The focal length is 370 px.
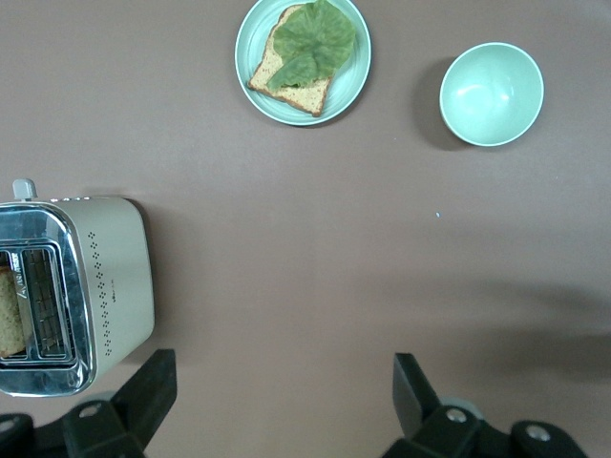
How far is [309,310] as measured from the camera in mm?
609

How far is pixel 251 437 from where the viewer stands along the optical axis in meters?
0.646

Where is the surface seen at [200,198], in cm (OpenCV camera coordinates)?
(-17.6, -5.6, 60.0)

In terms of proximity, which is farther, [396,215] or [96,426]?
[396,215]

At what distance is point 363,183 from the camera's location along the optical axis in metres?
0.577

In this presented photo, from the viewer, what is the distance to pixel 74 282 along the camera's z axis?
0.451 meters

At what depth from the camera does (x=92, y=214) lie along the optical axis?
49.3 cm

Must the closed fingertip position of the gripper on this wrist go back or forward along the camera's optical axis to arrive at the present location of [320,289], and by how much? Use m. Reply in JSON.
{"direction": "forward", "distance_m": 0.439}

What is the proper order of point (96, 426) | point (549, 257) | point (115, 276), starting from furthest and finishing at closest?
point (549, 257) > point (115, 276) > point (96, 426)

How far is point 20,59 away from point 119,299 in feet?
1.404

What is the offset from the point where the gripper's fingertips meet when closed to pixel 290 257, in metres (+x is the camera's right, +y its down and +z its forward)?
(-0.018, -0.023, 0.436)

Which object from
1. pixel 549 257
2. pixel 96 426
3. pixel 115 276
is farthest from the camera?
pixel 549 257

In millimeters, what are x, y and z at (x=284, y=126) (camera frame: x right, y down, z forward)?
(-38, -166, 575)

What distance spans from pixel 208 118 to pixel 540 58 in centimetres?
50.3

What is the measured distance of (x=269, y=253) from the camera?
1.976 feet

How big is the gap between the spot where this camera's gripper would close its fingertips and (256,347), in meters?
0.485

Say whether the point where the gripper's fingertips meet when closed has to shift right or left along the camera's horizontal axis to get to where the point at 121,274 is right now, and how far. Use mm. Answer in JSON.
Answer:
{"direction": "left", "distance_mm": 257}

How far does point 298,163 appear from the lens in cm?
58.1

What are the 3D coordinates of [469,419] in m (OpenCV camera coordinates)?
(0.045, 0.052, 0.103)

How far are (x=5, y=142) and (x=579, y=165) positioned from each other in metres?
0.914

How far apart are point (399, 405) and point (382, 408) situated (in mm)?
540

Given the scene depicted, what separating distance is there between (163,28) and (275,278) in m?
0.429

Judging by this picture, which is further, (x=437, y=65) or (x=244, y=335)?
(x=244, y=335)

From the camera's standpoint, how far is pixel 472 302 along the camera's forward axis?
0.586 meters

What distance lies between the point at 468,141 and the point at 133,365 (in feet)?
2.154

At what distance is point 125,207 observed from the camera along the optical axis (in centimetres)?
57.3

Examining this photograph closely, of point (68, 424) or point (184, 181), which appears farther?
point (184, 181)
